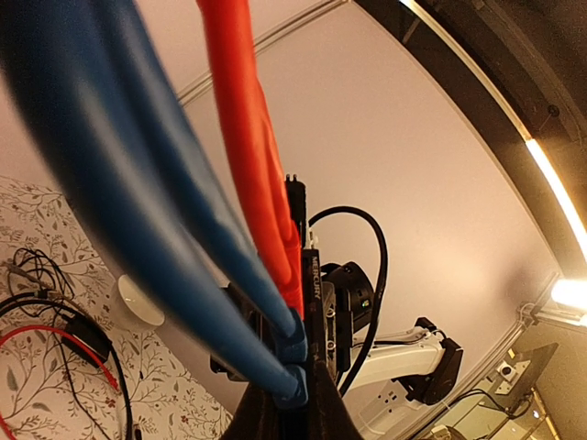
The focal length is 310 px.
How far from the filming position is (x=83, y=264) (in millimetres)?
524

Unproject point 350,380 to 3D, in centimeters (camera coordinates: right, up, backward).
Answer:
(6.8, -18.8, -31.7)

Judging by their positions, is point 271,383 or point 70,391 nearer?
point 271,383

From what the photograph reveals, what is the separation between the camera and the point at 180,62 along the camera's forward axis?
0.586 meters

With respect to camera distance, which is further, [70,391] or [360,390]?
[360,390]

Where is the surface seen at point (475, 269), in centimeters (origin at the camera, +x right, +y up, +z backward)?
(48.0, -14.1, -70.7)

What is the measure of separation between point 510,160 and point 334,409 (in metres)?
2.774

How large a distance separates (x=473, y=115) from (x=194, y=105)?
2.326 meters

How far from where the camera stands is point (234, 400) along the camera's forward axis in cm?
63.4

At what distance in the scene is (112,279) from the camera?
1.956ft

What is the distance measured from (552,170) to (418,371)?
6.529 ft

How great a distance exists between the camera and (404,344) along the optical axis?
369 millimetres

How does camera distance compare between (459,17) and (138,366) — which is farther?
(459,17)

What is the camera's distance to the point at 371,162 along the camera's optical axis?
723 mm

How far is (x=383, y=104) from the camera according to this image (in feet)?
2.425

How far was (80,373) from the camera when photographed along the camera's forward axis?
1.073ft

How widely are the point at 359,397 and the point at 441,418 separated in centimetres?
24.8
